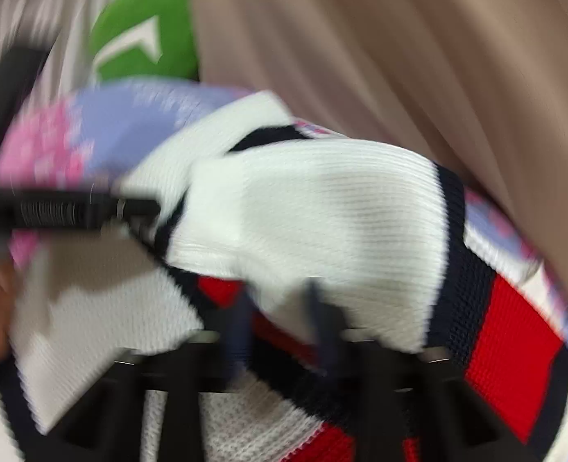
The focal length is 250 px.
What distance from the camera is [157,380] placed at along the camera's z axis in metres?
0.063

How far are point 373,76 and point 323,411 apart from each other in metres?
0.298

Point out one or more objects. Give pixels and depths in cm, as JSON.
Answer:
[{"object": "white sleeve", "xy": [320, 217], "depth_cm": 14.4}]

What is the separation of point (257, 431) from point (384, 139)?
305 millimetres

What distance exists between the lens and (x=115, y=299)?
142 mm

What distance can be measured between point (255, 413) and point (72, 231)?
0.442ft

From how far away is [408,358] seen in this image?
72mm

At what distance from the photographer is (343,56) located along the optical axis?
0.225 m

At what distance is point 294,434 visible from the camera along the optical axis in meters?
0.102

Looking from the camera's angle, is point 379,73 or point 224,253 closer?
point 224,253

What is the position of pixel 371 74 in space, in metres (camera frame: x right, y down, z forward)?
(0.096, -0.169, 0.225)

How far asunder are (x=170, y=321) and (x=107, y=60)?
640mm

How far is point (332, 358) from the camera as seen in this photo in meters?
0.073

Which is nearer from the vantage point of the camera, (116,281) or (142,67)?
(116,281)

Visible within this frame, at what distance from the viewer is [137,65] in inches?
15.47

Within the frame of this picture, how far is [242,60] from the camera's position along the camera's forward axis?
0.338 metres

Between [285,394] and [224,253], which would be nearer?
[285,394]

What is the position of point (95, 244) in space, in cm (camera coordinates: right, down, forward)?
(-15.4, 1.2, 16.5)
